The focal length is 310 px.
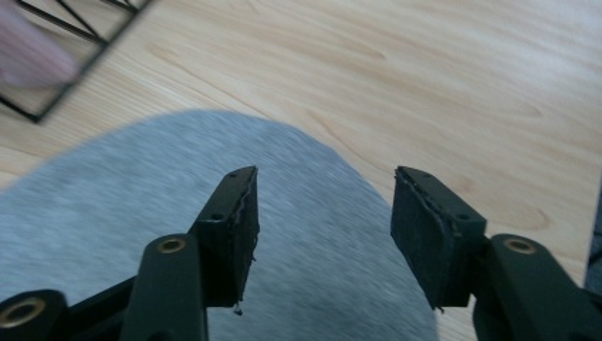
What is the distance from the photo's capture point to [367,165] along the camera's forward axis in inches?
6.79

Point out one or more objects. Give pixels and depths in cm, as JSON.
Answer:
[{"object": "grey fabric", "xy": [107, 213], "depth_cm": 16.1}]

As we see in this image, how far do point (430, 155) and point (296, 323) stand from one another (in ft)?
0.375

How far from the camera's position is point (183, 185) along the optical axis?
0.541 ft

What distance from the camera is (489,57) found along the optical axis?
0.197 metres

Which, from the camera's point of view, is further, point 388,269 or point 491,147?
point 491,147

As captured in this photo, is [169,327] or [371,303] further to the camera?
[371,303]

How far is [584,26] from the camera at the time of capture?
0.204m

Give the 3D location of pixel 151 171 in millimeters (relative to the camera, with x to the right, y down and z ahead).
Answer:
(-81, 0, 167)

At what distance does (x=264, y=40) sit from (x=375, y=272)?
0.156 m

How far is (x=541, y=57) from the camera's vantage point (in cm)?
19.6

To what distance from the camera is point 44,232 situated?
0.520 feet

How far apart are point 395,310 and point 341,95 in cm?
12.0

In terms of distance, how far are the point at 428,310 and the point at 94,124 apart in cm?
20.8

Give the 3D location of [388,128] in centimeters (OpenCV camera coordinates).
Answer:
(5.1, -2.4, 18.0)

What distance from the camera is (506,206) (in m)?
0.165

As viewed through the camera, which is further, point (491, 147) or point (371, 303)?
point (491, 147)

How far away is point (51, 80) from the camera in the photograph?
18.6 cm
